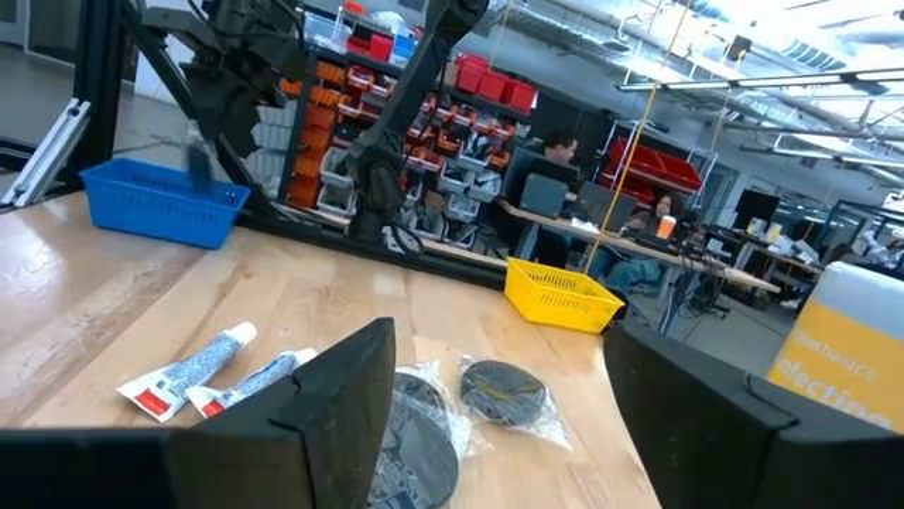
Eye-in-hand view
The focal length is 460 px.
What's the left-right separation from the fingertips to the white tube at (156, 390)? left 20.1 centimetres
displacement to the disc at (503, 390), fingertip origin, gripper axes right 3.2 centimetres, then down 20.3 centimetres, then forward 25.3 centimetres
Camera-to-white tube at (156, 390) range? approx. 28.9 centimetres
